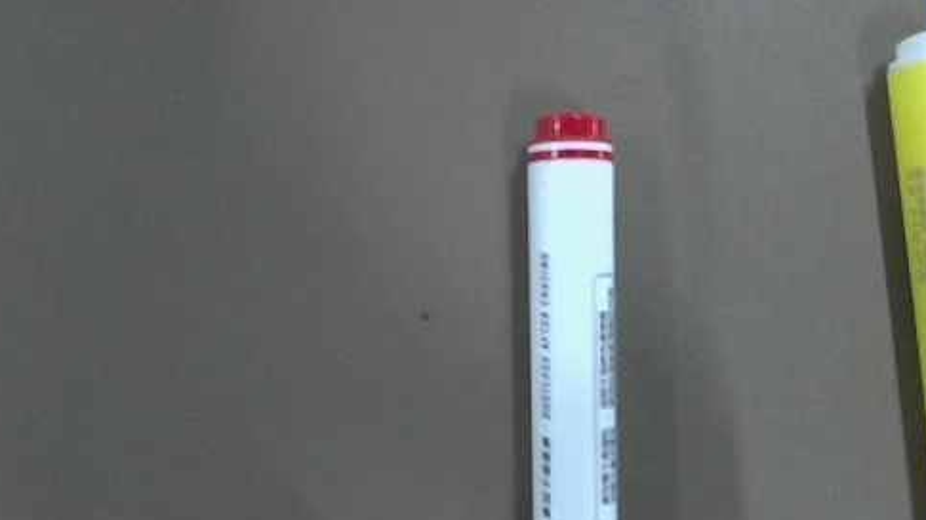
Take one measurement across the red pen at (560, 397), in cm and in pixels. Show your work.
Physical span ≈ 1.5 cm
Endpoints: (529, 398), (615, 397)
Span in the image = √((615 - 529)² + (398 - 397)²) = 86 px
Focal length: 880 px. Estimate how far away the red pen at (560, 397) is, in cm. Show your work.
Distance from the camera = focal length · physical span / span in the image = 880 · 1.5 / 86 = 15.3 cm
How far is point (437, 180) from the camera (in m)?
0.169
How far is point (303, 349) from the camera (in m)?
0.169
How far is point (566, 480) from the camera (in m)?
0.152
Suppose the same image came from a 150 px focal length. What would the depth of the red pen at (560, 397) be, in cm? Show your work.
Distance from the camera = focal length · physical span / span in the image = 150 · 1.5 / 86 = 2.6 cm
